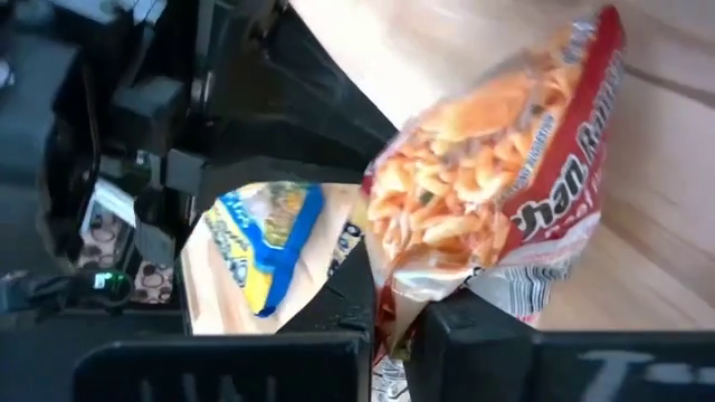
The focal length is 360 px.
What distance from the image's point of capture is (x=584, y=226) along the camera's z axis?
0.10 metres

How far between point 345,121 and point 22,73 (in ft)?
0.28

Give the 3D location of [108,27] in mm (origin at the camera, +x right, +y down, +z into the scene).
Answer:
(-64, -45, 94)

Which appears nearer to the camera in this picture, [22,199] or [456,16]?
[22,199]

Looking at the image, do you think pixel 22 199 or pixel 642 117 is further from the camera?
pixel 642 117

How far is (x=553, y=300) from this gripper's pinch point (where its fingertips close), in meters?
0.06

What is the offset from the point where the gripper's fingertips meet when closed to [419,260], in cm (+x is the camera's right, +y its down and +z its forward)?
(0.2, -0.6, -3.2)

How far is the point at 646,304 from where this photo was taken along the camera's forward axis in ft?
0.35

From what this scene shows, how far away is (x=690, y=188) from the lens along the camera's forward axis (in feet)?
0.34

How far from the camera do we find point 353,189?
215 millimetres

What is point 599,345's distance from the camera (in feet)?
0.12

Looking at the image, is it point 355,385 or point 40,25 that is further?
point 40,25

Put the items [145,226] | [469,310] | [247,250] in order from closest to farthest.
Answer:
[469,310]
[145,226]
[247,250]

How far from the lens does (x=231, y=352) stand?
0.04m

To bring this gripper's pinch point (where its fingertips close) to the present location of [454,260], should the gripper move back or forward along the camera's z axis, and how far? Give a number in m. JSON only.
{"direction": "back", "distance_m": 0.031}

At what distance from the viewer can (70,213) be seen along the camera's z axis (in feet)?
0.28

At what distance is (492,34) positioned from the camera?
0.17 metres

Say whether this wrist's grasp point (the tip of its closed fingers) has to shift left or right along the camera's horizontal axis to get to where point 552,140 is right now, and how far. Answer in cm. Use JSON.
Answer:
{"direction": "right", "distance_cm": 3.7}

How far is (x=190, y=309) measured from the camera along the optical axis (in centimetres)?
38.1

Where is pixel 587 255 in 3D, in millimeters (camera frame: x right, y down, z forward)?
(77, 18, 121)

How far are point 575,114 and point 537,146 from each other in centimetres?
1.6

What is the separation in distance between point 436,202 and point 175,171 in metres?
0.10

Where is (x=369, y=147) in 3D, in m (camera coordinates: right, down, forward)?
(0.005, -0.021, 0.142)

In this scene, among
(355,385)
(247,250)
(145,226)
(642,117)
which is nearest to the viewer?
(355,385)

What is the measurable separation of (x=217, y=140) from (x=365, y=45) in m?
0.14

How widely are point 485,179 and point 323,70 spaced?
0.07m

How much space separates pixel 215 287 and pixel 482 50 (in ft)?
0.98
